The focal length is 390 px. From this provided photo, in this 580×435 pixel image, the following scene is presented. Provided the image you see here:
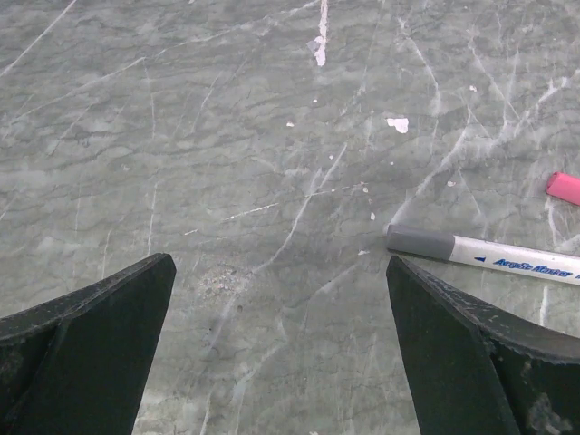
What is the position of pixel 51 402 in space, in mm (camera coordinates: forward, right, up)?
(79, -49, -38)

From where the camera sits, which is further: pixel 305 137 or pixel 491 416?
pixel 305 137

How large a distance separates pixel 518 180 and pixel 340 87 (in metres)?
0.12

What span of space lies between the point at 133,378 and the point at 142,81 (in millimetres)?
200

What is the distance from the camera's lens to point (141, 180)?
0.22 meters

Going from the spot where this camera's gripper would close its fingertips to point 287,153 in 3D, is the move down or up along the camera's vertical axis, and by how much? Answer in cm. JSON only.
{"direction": "up", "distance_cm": 5.5}

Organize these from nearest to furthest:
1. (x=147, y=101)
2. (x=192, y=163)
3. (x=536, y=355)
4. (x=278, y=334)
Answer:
(x=536, y=355) → (x=278, y=334) → (x=192, y=163) → (x=147, y=101)

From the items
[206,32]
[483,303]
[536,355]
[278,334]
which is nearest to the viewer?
[536,355]

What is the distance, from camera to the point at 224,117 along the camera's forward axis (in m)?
0.24

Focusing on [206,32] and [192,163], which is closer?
[192,163]

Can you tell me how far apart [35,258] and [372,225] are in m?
0.18

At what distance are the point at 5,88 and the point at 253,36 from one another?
0.17 m

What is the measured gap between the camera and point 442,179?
0.21 meters

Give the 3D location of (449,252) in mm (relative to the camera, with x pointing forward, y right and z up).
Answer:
(183, 75, -16)

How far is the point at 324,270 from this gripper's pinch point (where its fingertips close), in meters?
0.05

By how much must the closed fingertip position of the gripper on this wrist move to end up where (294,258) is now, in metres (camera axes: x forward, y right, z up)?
(0.046, 0.007, -0.002)

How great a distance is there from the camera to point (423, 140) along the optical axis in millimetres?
220

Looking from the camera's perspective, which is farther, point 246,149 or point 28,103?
point 28,103

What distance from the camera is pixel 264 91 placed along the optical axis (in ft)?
0.80

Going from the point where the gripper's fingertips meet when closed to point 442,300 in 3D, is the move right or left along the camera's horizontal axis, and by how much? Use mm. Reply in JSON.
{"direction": "right", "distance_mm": 43}

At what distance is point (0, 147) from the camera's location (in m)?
0.24

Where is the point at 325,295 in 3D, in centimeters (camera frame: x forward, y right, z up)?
(18.6, 1.7, -3.7)

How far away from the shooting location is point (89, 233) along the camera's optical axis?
0.687 ft

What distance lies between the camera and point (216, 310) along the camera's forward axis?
18.6 cm

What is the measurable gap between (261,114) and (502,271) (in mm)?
156

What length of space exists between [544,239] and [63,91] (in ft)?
0.97

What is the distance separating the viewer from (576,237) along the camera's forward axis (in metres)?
0.19
